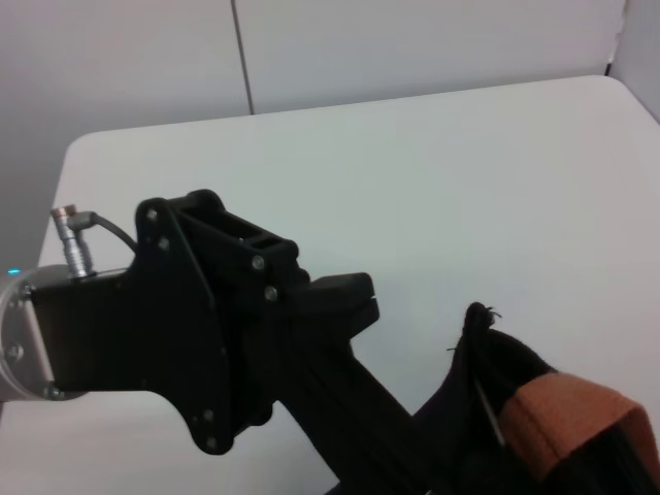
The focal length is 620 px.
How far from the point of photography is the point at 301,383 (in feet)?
0.61

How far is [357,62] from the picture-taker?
26.15 inches

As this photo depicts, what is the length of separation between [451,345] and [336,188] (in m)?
0.20

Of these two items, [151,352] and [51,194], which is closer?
[151,352]

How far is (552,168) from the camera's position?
584mm

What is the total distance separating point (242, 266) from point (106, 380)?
0.08m

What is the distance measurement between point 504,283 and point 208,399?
0.34 meters

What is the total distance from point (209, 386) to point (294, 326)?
1.47 inches

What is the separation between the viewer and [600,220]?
0.53 meters

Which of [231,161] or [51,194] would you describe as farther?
[51,194]

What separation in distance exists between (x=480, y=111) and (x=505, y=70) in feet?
0.25

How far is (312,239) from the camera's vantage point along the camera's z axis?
0.53 m

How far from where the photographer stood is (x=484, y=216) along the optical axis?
54.3 cm

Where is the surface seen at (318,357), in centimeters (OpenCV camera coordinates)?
(-0.5, 3.2, 18.3)

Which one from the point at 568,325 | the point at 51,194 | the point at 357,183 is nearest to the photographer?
the point at 568,325

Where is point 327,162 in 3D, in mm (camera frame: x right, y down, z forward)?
(-9, -84, 604)

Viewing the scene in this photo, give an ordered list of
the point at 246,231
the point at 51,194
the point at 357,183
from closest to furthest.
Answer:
the point at 246,231 → the point at 357,183 → the point at 51,194

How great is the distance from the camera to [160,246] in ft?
0.65

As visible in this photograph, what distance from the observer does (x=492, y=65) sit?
27.00 inches

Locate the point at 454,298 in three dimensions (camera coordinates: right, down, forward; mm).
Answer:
(90, 38, 481)

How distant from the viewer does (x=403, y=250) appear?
1.701ft

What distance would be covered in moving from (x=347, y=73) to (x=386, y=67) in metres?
0.04
